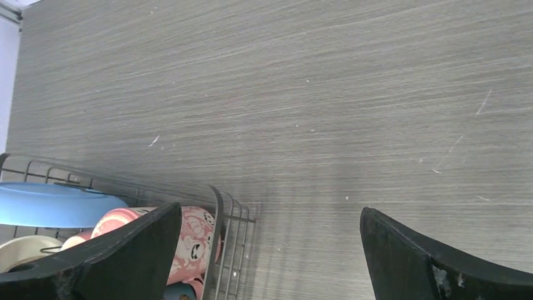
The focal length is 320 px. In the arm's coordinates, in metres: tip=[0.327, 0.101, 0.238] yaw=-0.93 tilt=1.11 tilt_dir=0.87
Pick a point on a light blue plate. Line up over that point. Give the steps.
Light blue plate: at (9, 204)
Where the gripper would land: (358, 224)
Offset right in the picture ~ -0.319 m
Offset up in the picture ~ 0.019 m
Picture right, in the arm's axes = (cos(yaw), sin(yaw)) = (cos(-0.93), sin(-0.93)) = (0.598, -0.802)
Picture up, in the arm's axes = (-sin(yaw), cos(yaw)) = (0.802, 0.598)
Move = offset right * picture right + offset up * picture up = -0.319 * (0.598, -0.802) + 0.019 * (0.802, 0.598) = (-0.176, 0.267) m
Goal = tip + move = (0.327, 0.101) + (-0.176, 0.267) = (0.151, 0.368) m
Distance to move = sqrt((-0.176)**2 + 0.267**2) = 0.320 m
Already lined up (within 0.02 m)? 0.320 >= 0.02, so no
